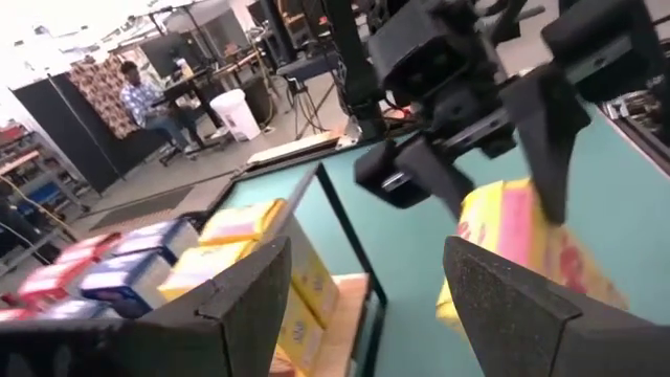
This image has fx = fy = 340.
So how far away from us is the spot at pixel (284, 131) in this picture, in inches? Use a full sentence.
The spot at pixel (284, 131) has a depth from the camera of 155.0 in.
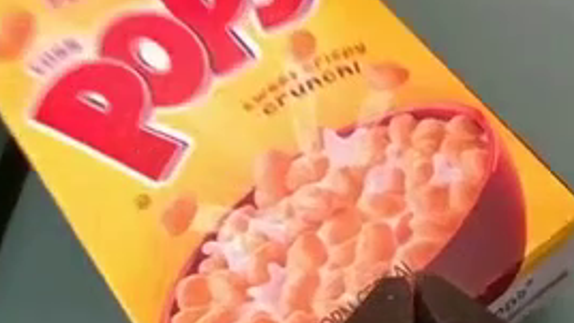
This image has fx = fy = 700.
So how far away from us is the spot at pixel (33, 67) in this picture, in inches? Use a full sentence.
The spot at pixel (33, 67) has a depth from the camera of 5.5 in.
